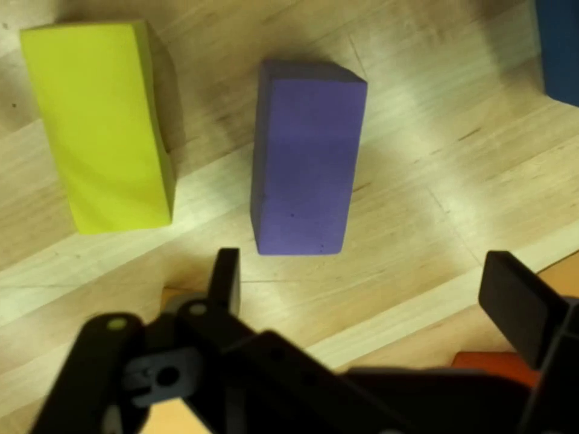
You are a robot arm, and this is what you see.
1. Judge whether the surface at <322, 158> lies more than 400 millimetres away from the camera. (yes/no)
no
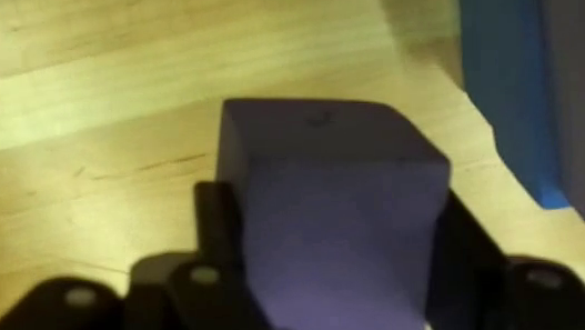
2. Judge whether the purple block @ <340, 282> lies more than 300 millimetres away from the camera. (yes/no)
no
